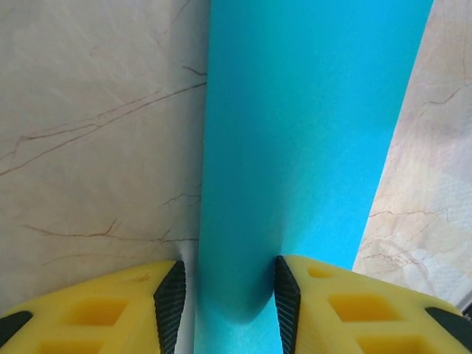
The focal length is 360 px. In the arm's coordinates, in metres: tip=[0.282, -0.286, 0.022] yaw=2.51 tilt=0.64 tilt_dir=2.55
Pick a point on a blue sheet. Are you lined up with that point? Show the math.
Blue sheet: pixel (319, 18)
Spot straight below the gripper: (225, 272)
Gap right in the picture ≈ 0.028 m
Gap up in the picture ≈ 0.062 m
Picture right, in the arm's axes = (cos(yaw), sin(yaw)) = (cos(2.51), sin(2.51)) = (-0.807, 0.590)
Picture up, in the arm's axes = (-sin(yaw), cos(yaw)) = (-0.590, -0.807)
Move = gap right * picture right + gap up * picture up = 0.028 * (-0.807, 0.590) + 0.062 * (-0.590, -0.807) = (-0.059, -0.034) m
Goal = tip + move = (0.282, -0.286) + (-0.059, -0.034) = (0.223, -0.320) m
Length of the move = sqrt((-0.059)^2 + (-0.034)^2) = 0.068 m
Lined up (within 0.02 m)? 0.068 >= 0.02, so no
